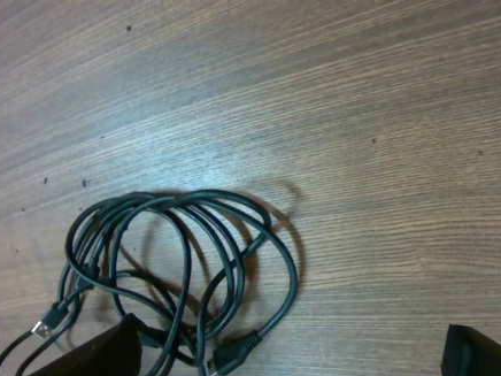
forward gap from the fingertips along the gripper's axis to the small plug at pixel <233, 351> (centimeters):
14.7
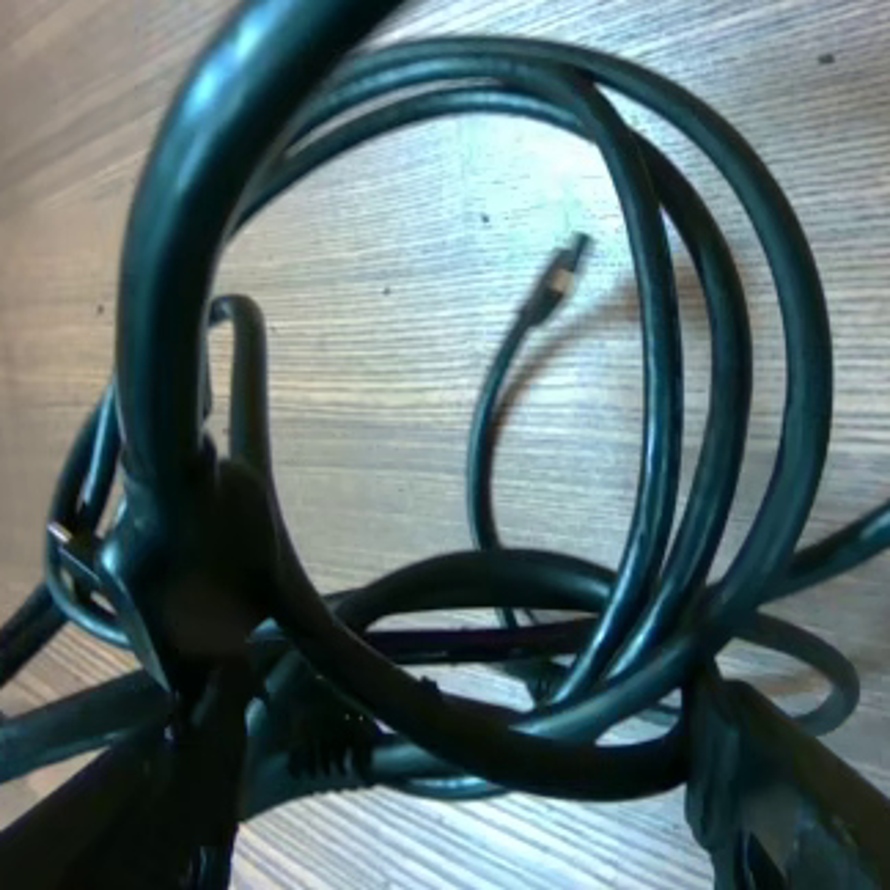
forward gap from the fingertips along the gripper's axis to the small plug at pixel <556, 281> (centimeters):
18.4
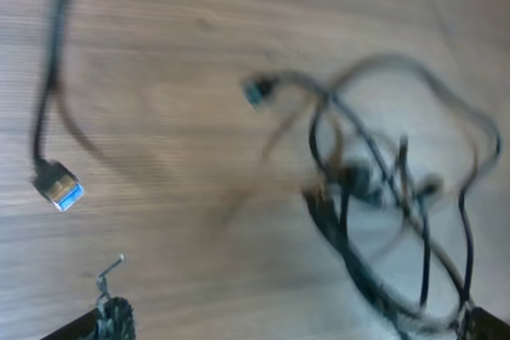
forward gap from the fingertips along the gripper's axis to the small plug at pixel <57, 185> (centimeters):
15.6
